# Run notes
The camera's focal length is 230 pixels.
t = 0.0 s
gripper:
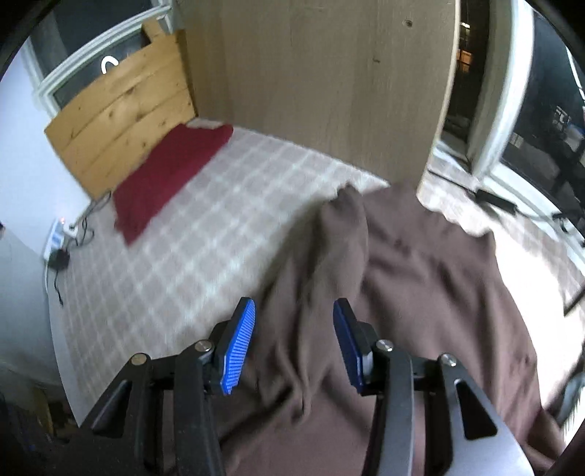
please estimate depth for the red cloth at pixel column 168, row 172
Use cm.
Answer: Roughly 34 cm from the viewpoint.
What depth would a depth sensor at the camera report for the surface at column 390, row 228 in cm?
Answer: It's roughly 22 cm from the lens.
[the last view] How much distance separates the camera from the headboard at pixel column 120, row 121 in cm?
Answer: Roughly 36 cm.
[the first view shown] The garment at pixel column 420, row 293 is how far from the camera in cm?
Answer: Somewhere near 18 cm.
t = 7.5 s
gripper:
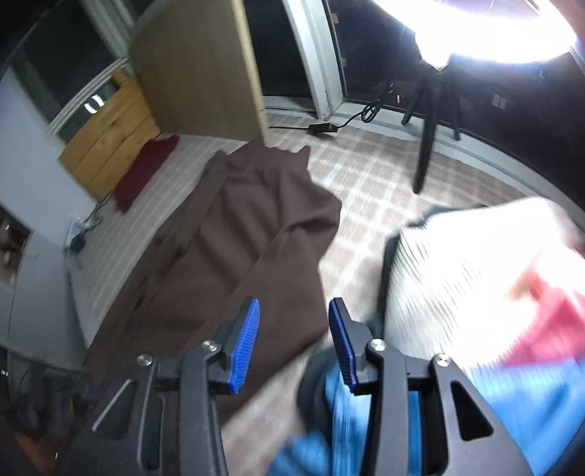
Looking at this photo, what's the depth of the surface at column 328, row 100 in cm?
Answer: 36 cm.
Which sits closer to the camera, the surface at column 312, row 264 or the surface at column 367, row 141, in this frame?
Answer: the surface at column 312, row 264
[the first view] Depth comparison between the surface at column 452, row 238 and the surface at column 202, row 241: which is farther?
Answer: The farther one is the surface at column 202, row 241.
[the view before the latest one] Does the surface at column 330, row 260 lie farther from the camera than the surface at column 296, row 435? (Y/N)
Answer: Y
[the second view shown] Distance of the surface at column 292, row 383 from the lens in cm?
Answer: The camera is 18 cm from the surface at column 292, row 383.
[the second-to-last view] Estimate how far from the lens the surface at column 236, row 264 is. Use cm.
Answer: Somewhere near 24 cm.
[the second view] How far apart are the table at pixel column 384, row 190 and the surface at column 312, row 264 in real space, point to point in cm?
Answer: Close to 12 cm.
